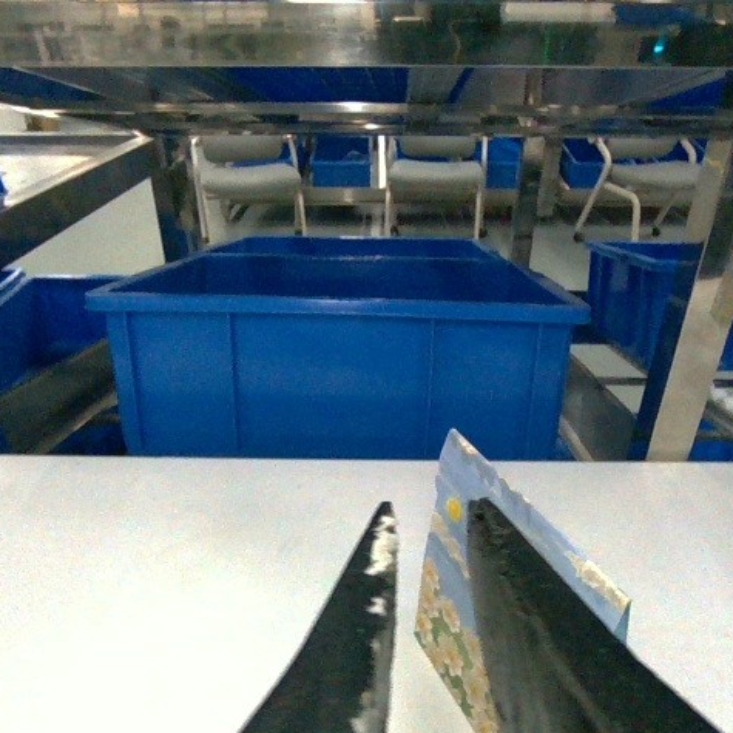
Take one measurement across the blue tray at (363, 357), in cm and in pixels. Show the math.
Real size ~ 43.9 cm
Edges: (113, 352), (567, 362)
Apparent size = sqrt((567 - 113)**2 + (362 - 352)**2) = 454 px
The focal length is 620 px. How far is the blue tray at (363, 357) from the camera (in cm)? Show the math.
Distance = focal length * real size / apparent size = 620 * 43.9 / 454 = 60.0 cm
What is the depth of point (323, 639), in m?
0.069
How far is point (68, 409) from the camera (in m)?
0.802
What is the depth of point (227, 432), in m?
0.625
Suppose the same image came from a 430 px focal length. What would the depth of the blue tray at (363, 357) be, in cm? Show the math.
Distance = focal length * real size / apparent size = 430 * 43.9 / 454 = 41.6 cm
